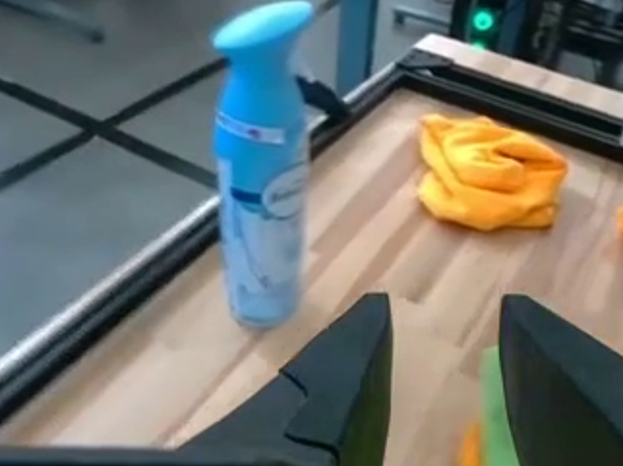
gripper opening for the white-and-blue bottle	2.2 inches
